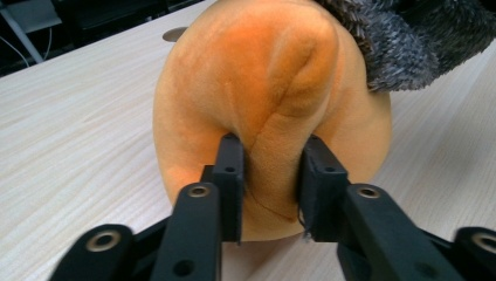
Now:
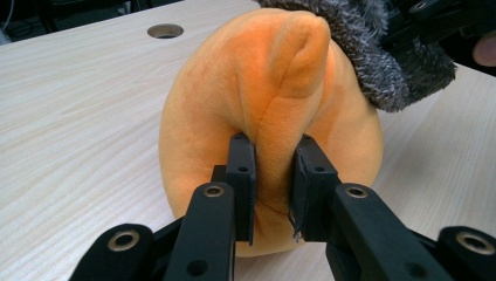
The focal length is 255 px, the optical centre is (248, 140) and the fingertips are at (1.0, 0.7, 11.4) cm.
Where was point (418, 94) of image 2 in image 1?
[448, 62]
